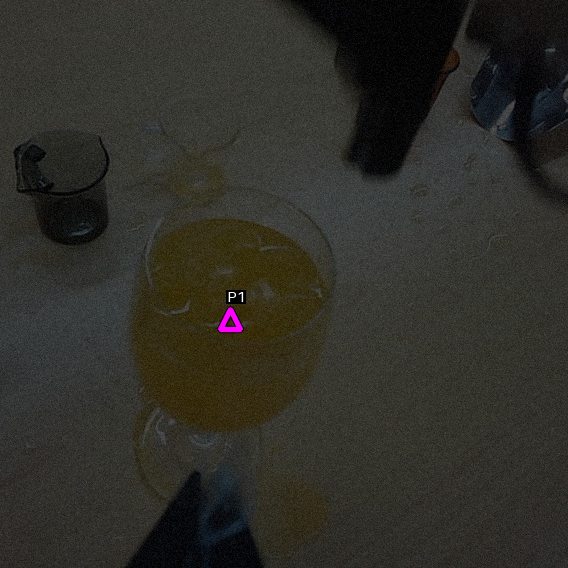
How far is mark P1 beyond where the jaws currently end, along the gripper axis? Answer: Roughly 10.2 cm
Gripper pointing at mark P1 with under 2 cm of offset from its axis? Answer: No
